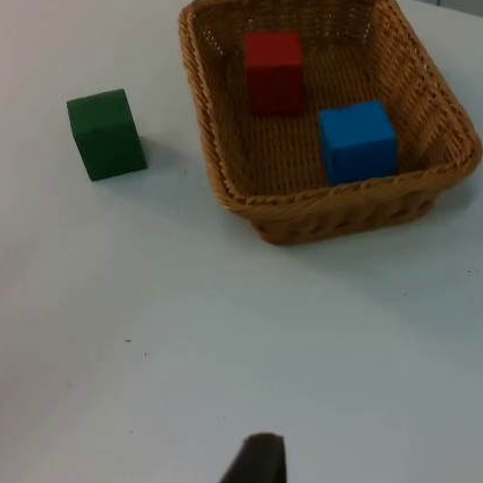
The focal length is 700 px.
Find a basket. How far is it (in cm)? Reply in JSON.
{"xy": [340, 212], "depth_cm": 50.6}
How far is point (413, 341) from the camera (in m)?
0.47
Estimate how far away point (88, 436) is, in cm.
43.9
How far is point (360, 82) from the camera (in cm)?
65.4
